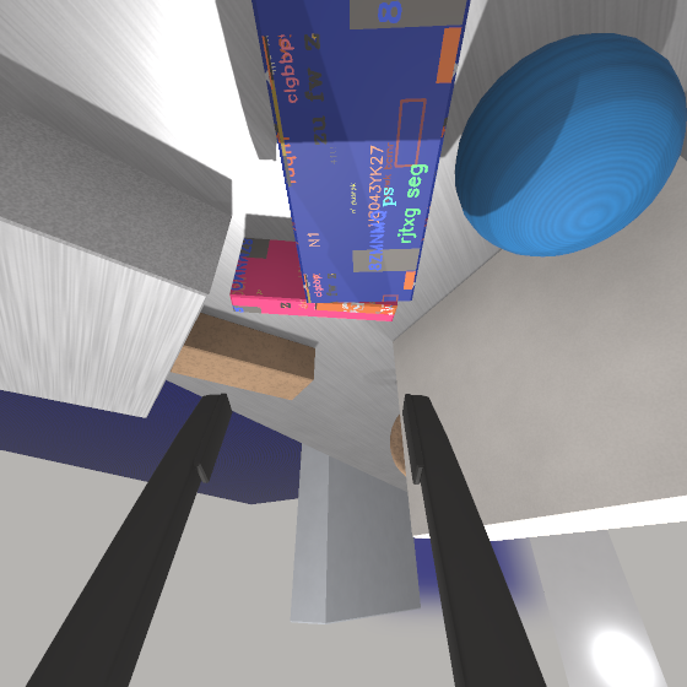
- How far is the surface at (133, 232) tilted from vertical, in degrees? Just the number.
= 0
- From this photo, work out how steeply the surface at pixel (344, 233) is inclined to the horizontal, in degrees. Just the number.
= 0
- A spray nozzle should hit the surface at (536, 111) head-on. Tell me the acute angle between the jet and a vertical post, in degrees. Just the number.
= 63
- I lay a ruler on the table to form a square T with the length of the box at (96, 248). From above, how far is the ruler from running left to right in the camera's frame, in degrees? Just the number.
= 34
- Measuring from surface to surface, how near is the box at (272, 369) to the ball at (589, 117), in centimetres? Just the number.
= 14
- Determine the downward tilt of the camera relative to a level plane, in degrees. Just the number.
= 34
